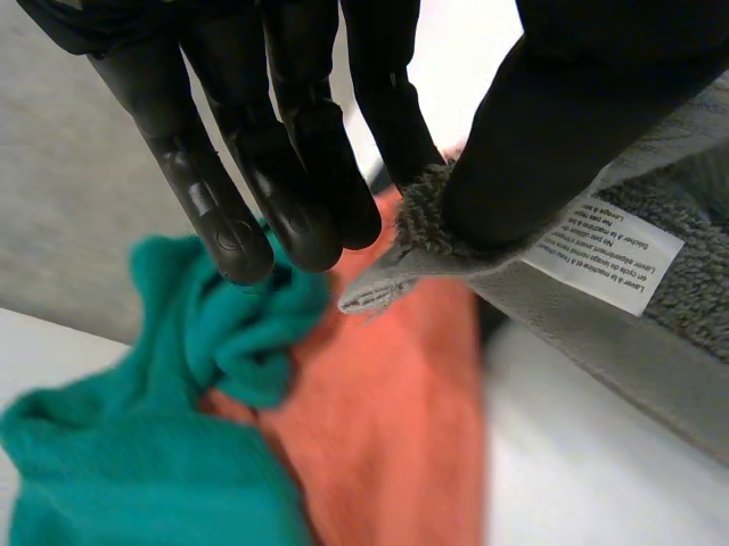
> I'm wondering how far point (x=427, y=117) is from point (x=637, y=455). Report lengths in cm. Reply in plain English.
The distance of point (x=637, y=455) from point (x=427, y=117) is about 33.4 centimetres.
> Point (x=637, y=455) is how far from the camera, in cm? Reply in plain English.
In this image, the depth of point (x=637, y=455) is roughly 16.1 centimetres.
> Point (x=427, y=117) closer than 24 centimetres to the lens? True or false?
false
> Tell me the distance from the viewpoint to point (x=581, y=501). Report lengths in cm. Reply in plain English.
In this image, the depth of point (x=581, y=501) is roughly 17.0 centimetres.
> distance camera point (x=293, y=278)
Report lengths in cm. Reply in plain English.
The camera sees point (x=293, y=278) at a depth of 30.3 centimetres.
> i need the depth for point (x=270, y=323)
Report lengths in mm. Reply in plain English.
Point (x=270, y=323) is at a depth of 303 millimetres.
